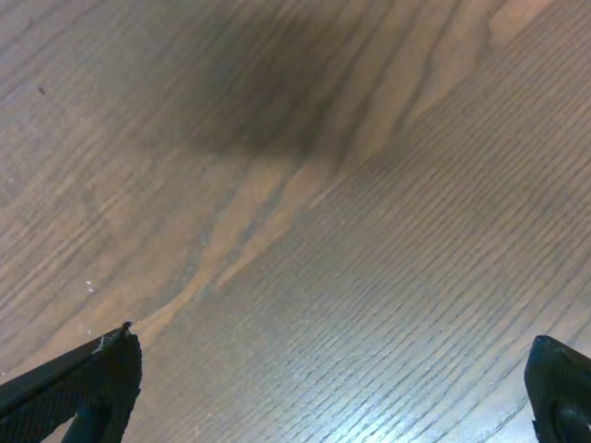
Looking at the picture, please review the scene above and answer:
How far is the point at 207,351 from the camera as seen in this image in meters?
0.247

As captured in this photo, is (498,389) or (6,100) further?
(6,100)

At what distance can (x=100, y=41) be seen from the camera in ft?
0.885

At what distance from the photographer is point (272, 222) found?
0.244 meters

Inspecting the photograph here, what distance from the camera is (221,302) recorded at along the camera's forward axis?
0.811 feet

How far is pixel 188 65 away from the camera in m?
0.258

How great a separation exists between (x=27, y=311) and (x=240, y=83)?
0.199m

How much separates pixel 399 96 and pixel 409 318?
13.1cm

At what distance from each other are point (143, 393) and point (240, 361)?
2.55 inches

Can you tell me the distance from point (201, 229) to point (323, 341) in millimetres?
100

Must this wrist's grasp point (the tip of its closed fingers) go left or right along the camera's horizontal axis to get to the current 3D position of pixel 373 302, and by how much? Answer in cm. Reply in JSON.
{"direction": "right", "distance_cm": 3.8}

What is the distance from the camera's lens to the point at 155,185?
0.258 metres

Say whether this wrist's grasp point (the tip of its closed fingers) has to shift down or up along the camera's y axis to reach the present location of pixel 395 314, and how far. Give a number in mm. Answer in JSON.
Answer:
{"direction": "down", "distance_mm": 20}

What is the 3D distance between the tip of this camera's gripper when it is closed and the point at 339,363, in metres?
0.148

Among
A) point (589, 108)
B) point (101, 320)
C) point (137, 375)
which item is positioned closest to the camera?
point (137, 375)

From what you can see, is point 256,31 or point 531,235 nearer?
point 531,235

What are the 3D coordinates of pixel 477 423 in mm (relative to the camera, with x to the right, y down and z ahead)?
(103, 115, 219)

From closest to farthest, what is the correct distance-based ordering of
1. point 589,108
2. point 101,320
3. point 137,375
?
point 137,375 → point 589,108 → point 101,320

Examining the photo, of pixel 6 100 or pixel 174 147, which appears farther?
pixel 6 100

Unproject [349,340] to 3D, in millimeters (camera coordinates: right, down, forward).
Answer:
(32, 70, 233)

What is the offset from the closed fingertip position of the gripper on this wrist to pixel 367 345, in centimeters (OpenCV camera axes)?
(3.5, 3.8, 13.6)

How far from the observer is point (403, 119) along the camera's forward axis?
23.4 centimetres

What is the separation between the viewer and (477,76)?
0.227m

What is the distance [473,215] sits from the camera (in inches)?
8.83

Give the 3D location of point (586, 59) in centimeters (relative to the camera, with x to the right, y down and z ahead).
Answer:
(17.0, -9.5, 21.7)

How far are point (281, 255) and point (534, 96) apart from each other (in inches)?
6.94

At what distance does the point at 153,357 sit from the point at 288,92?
183 millimetres
